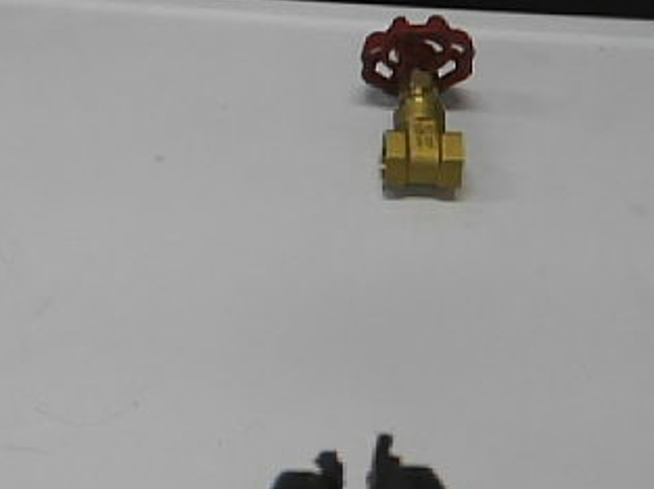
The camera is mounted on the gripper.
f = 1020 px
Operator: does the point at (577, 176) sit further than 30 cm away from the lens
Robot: Yes
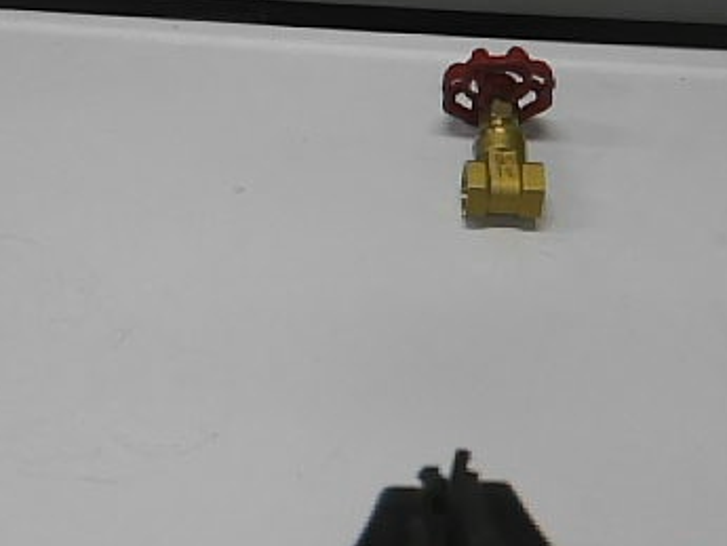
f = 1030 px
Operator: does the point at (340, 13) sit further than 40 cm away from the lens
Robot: Yes
